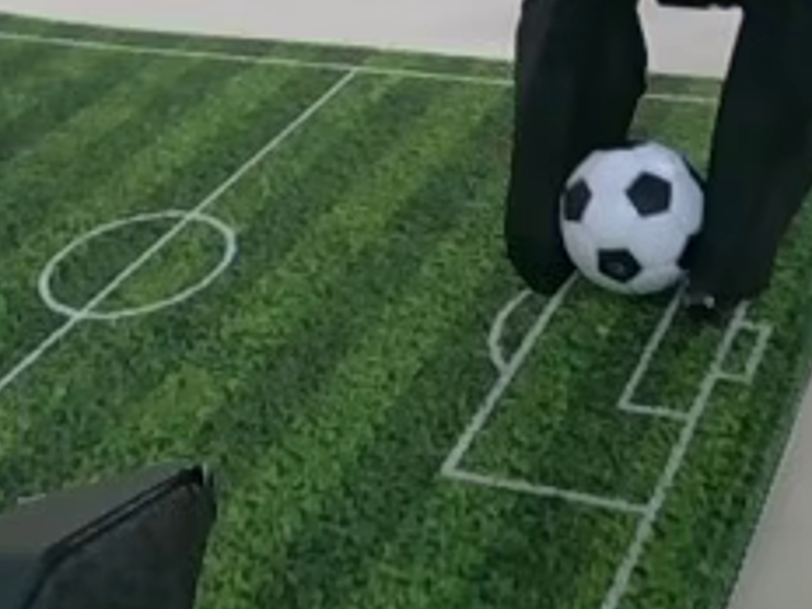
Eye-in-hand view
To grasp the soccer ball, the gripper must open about 2.1cm.
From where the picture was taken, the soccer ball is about 20.4cm away.
